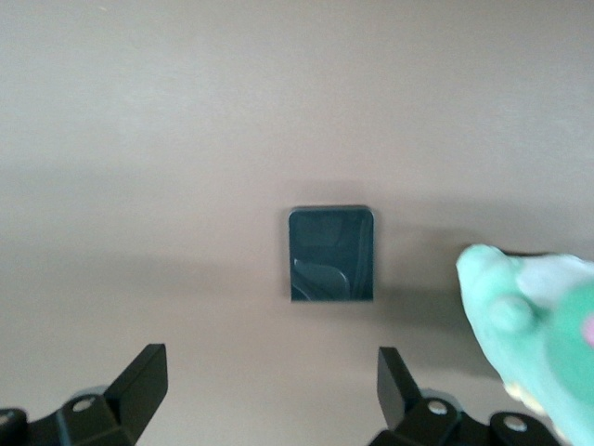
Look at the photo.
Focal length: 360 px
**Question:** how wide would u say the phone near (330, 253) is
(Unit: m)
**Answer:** Around 0.075 m.

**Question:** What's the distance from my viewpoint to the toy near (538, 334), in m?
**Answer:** Around 0.211 m.

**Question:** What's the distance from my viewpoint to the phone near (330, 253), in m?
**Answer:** Around 0.317 m.

